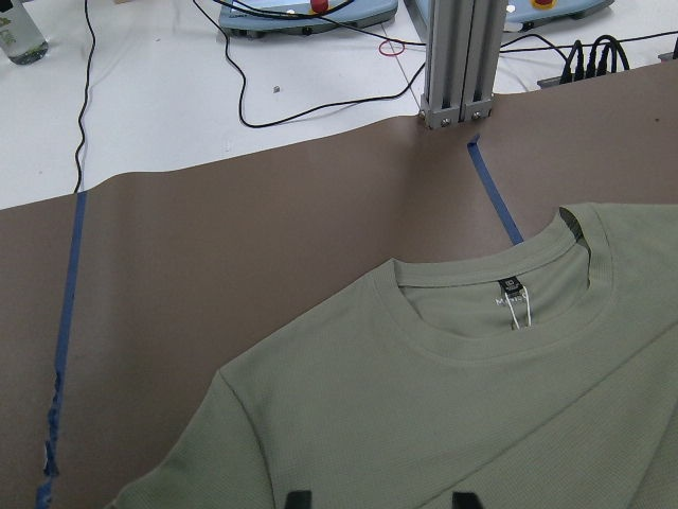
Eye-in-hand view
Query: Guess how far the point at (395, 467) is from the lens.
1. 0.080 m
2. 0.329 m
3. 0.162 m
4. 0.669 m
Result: 2
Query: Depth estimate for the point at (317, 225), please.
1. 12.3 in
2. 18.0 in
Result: 2
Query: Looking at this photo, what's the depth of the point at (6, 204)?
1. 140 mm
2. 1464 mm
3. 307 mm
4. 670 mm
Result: 4
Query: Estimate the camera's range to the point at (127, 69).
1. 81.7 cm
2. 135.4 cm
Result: 1
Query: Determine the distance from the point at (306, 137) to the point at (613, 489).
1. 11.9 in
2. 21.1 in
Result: 2
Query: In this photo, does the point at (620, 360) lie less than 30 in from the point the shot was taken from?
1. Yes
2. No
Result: 1
